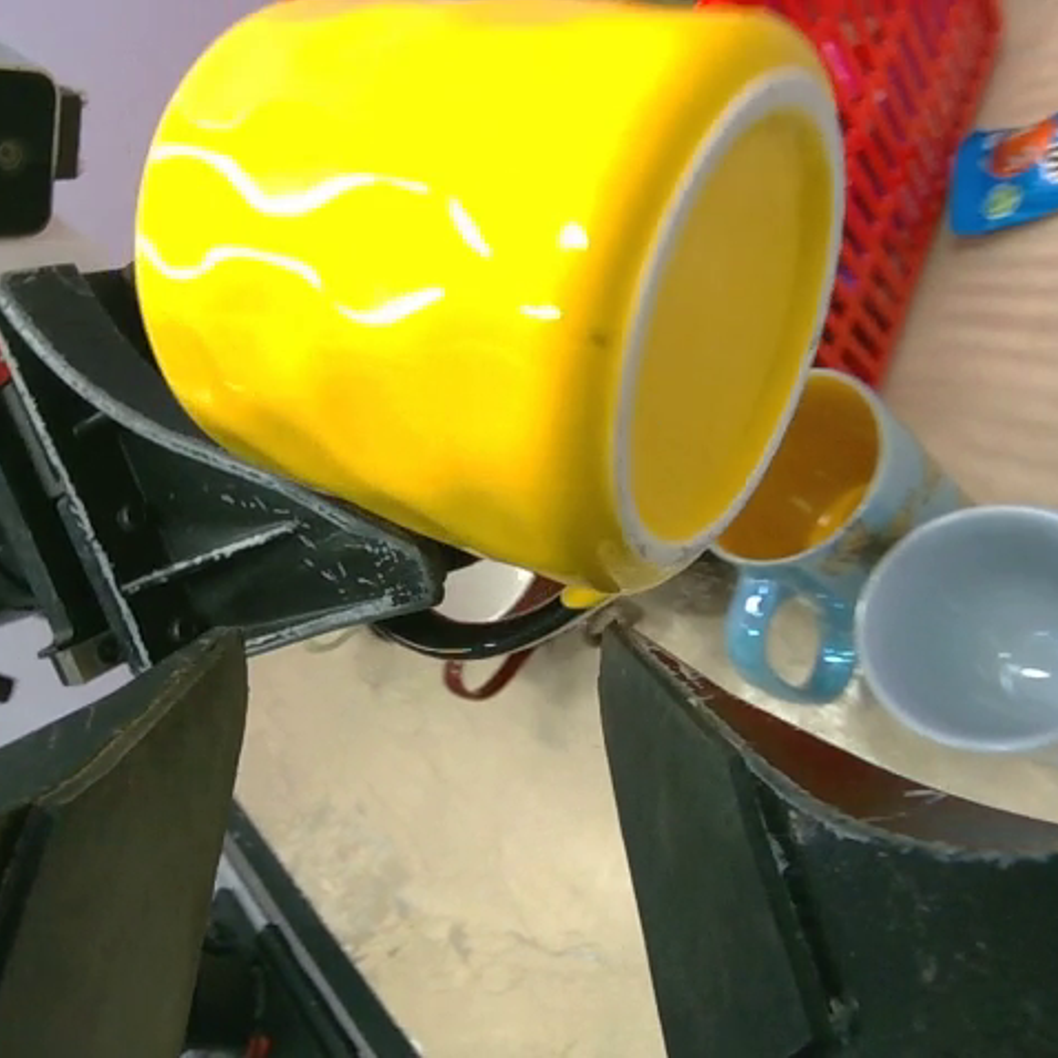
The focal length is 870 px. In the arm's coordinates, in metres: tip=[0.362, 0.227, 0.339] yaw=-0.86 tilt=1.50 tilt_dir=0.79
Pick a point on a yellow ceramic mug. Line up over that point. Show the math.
Yellow ceramic mug: pixel (485, 260)
Going straight down, the gripper lands at: (1024, 904)
Error right in the image ≈ 0.054 m (measured parallel to the ground, though from here the point appears left of the landing spot)
Error up in the image ≈ 0.017 m
Image right, in the arm's axes = (cos(yaw), sin(yaw)) = (cos(-0.86), sin(-0.86)) = (0.652, -0.758)
Image up, in the arm's axes = (-sin(yaw), cos(yaw)) = (0.758, 0.652)
Move = error right × image right + error up × image up = 0.054 × (0.652, -0.758) + 0.017 × (0.758, 0.652) = (0.048, -0.030) m
Goal = tip + move = (0.362, 0.227) + (0.048, -0.030) = (0.410, 0.197) m
Length of the move = √(0.048² + (-0.030)²) = 0.057 m
Lined up before the move (within 0.02 m)? 0.057 ≥ 0.02, so no
